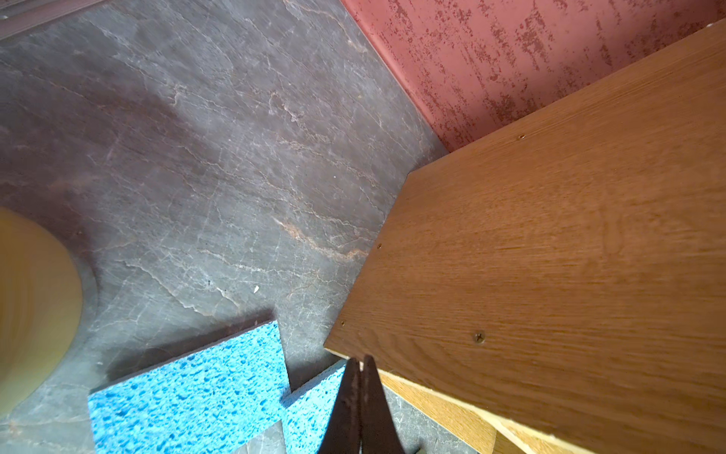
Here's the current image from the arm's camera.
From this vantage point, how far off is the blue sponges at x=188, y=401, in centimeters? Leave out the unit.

18.5

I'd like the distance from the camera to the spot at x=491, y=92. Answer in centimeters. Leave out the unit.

39.8

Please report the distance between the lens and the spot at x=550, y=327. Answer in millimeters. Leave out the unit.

131

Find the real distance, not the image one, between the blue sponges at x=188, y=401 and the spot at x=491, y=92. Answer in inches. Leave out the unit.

19.8

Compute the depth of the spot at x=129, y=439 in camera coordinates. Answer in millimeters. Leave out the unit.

161

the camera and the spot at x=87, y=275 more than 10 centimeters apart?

Yes

